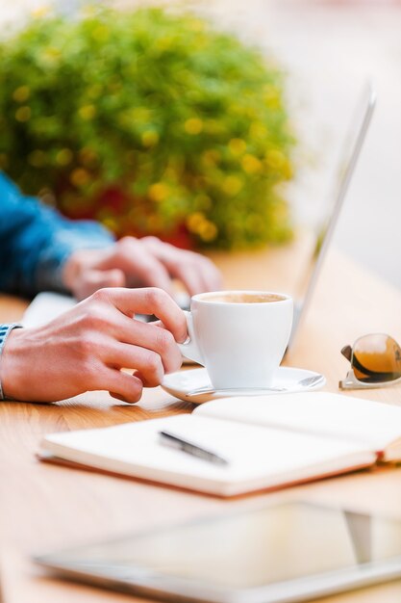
Jaw opening for the white coffee cup?
Answer:
I'd put it at 0.09 metres.
How much does the white saucer located at (202, 380) measure along its longest side?
Answer:
It's about 0.13 metres long.
Which sits further from the lens, the shirt cuff located at (64, 251) or the teaspoon on saucer located at (261, 389)?
Answer:
The shirt cuff.
How long do you think the teaspoon on saucer located at (261, 389) is?
Answer:
Around 0.11 metres long.
How long is the laptop located at (323, 234)?
Answer:
It measures roughly 0.40 metres.
